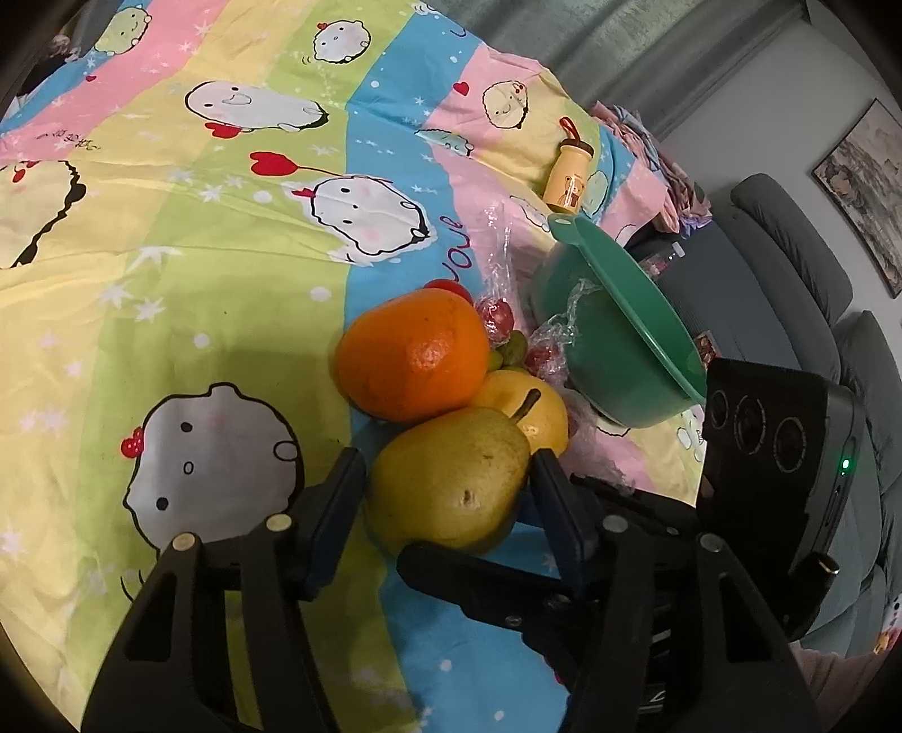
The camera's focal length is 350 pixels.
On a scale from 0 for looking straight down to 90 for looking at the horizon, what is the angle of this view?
About 48 degrees.
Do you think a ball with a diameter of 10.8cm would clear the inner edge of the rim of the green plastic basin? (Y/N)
Y.
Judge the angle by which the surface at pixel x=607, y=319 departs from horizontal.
About 89 degrees.
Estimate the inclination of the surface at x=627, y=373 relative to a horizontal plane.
About 79 degrees.
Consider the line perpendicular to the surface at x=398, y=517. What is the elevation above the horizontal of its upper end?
About 20 degrees.
